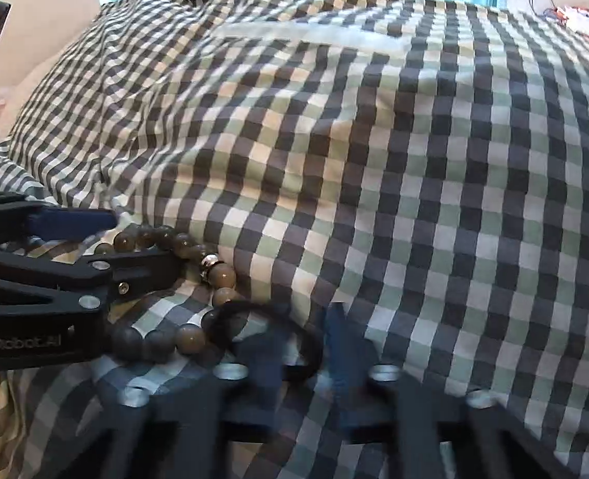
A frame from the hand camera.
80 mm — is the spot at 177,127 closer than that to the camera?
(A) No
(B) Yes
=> (A) No
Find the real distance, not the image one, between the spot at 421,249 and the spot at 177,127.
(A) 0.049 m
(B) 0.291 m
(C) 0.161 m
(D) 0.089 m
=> (C) 0.161 m
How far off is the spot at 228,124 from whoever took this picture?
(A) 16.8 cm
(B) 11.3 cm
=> (A) 16.8 cm
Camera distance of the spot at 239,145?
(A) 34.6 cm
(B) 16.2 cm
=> (B) 16.2 cm
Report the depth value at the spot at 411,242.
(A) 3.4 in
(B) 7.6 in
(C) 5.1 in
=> (C) 5.1 in
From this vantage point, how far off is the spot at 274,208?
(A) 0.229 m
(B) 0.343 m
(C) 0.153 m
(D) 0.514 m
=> (C) 0.153 m
